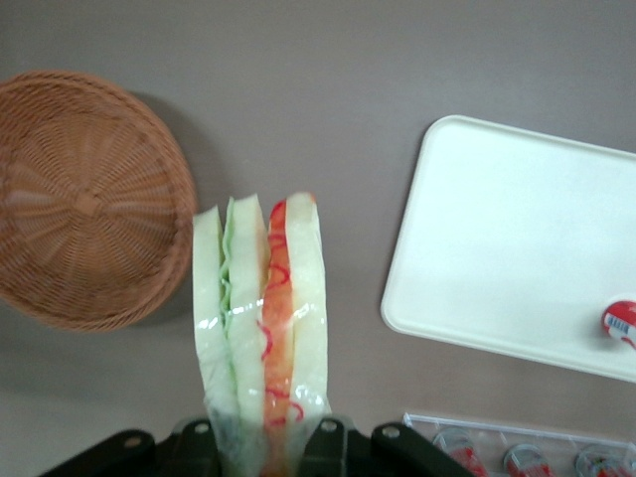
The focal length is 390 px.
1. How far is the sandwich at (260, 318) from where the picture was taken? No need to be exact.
about 107 mm
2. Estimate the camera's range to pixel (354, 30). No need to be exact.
about 425 mm
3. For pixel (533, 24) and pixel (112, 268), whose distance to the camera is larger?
pixel (112, 268)
